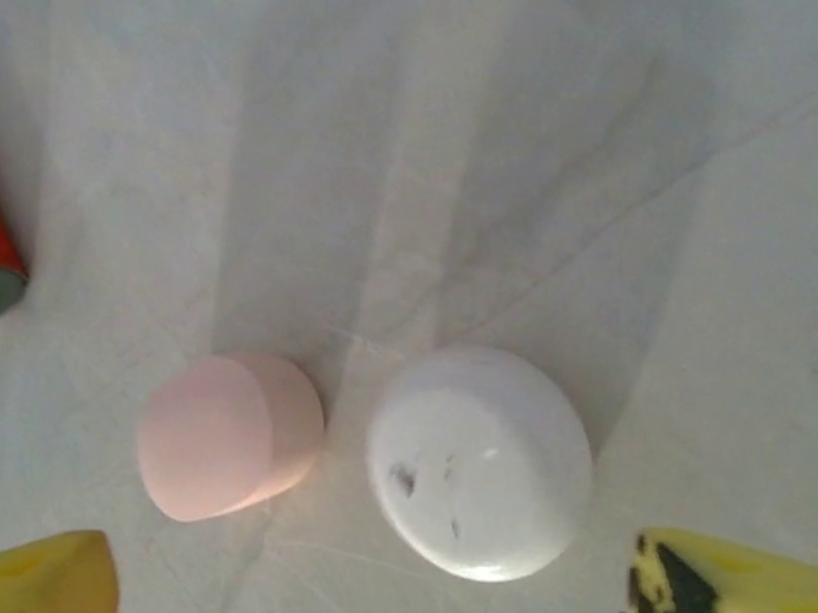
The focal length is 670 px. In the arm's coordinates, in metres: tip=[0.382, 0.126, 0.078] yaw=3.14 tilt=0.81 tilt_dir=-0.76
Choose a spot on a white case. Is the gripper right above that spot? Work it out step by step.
White case: pixel (480, 461)
Going straight down, the gripper lands at: (516, 504)
Offset right in the image ≈ -0.007 m
Offset up in the image ≈ 0.008 m
Image right, in the arm's axes = (cos(yaw), sin(yaw)) = (cos(3.14), sin(3.14)) = (-1.000, 0.002)
Image up, in the arm's axes = (-sin(yaw), cos(yaw)) = (-0.002, -1.000)
Move = offset right × image right + offset up × image up = -0.007 × (-1.000, 0.002) + 0.008 × (-0.002, -1.000) = (0.007, -0.008) m
New position = tip + move = (0.382, 0.126) + (0.007, -0.008) = (0.389, 0.118) m
Length of the move = √(0.007² + (-0.008)²) = 0.011 m
Lined up (within 0.02 m)? 0.011 < 0.02, so yes
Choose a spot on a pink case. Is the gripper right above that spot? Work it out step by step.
Pink case: pixel (233, 435)
Going straight down, the gripper lands at: (516, 504)
Offset right in the image ≈ -0.076 m
Offset up in the image ≈ 0.009 m
Image right, in the arm's axes = (cos(yaw), sin(yaw)) = (cos(3.14), sin(3.14)) = (-1.000, 0.002)
Image up, in the arm's axes = (-sin(yaw), cos(yaw)) = (-0.002, -1.000)
Move = offset right × image right + offset up × image up = -0.076 × (-1.000, 0.002) + 0.009 × (-0.002, -1.000) = (0.076, -0.009) m
New position = tip + move = (0.382, 0.126) + (0.076, -0.009) = (0.458, 0.117) m
Length of the move = √(0.076² + (-0.009)²) = 0.077 m
Lined up (within 0.02 m)? 0.077 ≥ 0.02, so no
